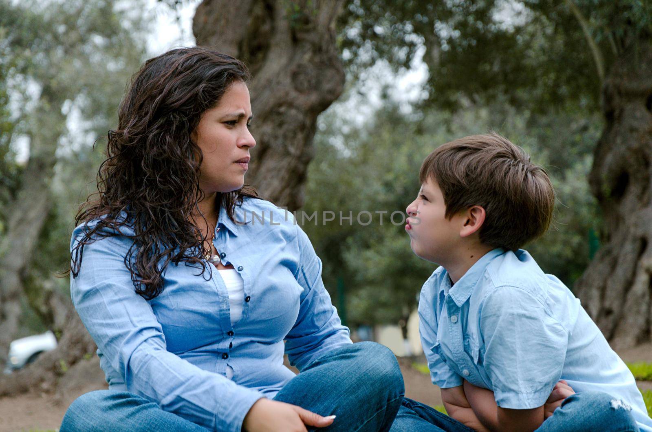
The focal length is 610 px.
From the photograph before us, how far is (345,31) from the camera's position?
879cm

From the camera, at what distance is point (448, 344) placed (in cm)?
214

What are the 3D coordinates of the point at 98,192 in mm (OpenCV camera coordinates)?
(-828, -85, 2219)

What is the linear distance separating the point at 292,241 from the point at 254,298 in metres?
0.35

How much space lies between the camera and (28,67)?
992 cm

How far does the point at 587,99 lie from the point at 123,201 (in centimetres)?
926

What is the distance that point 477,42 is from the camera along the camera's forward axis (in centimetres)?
898

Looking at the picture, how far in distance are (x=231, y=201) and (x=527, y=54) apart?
8421 millimetres

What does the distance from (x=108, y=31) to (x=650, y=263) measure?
10139 mm

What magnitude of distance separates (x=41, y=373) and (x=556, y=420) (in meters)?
5.34

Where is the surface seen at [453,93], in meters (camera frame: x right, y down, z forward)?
(2.06, -1.99, 9.84)

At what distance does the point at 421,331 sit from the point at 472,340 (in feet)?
1.28

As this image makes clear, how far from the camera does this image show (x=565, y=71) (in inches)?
359

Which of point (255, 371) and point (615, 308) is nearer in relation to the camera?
point (255, 371)

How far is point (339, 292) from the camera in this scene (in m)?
11.8

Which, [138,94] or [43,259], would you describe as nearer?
[138,94]

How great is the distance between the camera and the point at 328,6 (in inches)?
228

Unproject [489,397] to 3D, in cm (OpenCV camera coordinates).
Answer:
(55, 61, 206)

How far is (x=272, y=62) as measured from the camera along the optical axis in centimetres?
572

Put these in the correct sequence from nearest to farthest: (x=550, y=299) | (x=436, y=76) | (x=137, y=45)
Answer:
(x=550, y=299) < (x=436, y=76) < (x=137, y=45)

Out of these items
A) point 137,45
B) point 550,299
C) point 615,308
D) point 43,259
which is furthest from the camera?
point 43,259

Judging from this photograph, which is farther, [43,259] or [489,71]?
[43,259]

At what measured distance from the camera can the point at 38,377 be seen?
19.2ft
